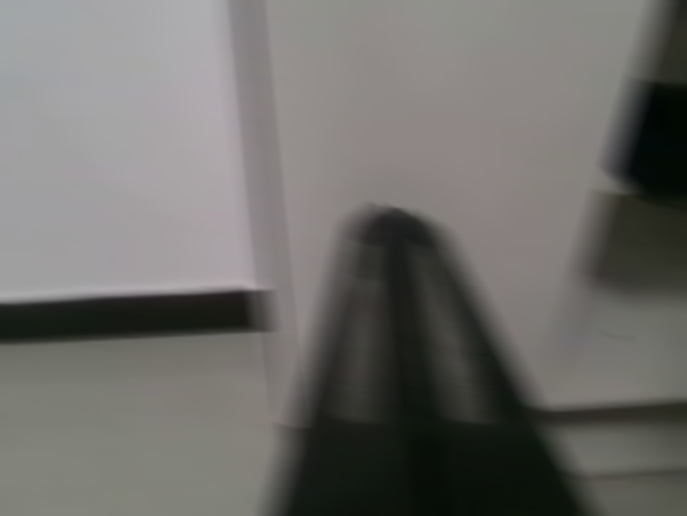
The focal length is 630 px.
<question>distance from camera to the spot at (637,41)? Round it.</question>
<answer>41 cm.</answer>
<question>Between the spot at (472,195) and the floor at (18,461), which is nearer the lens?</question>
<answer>The spot at (472,195).</answer>
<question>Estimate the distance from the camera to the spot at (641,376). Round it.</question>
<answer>70 cm.</answer>
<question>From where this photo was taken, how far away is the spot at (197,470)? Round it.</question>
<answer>76 cm.</answer>
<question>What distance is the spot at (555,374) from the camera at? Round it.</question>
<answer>69 cm.</answer>
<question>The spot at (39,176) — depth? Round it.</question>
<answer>74 cm.</answer>
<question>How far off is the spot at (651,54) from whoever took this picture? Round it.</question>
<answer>71 cm.</answer>
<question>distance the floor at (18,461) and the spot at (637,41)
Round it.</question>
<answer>79 cm.</answer>
